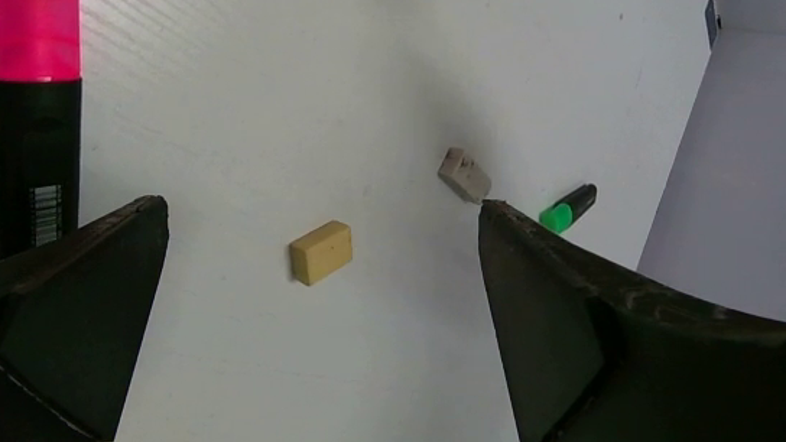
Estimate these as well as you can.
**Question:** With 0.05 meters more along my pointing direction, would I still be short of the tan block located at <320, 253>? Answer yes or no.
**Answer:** yes

